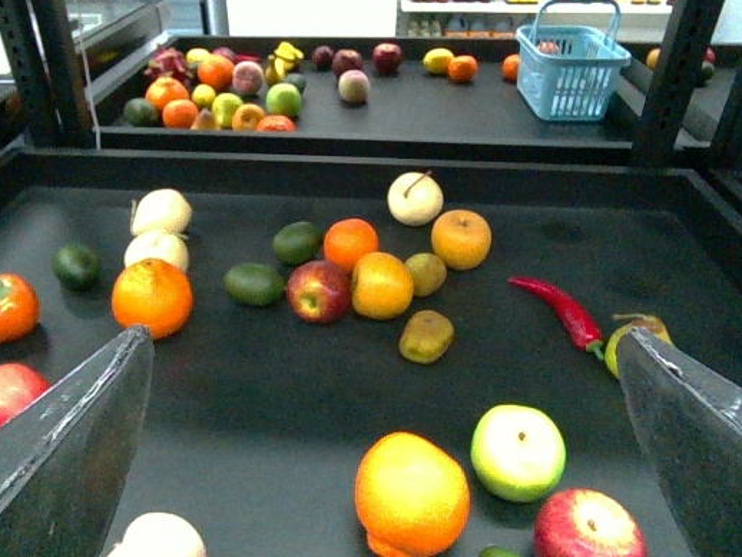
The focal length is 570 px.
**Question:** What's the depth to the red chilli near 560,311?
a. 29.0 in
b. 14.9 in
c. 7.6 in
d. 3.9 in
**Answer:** a. 29.0 in

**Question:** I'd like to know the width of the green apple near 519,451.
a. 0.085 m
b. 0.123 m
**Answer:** a. 0.085 m

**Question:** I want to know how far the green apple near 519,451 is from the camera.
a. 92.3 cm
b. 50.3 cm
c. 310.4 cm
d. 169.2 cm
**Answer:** b. 50.3 cm

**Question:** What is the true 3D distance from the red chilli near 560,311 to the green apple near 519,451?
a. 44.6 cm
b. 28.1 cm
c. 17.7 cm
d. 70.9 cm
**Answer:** b. 28.1 cm

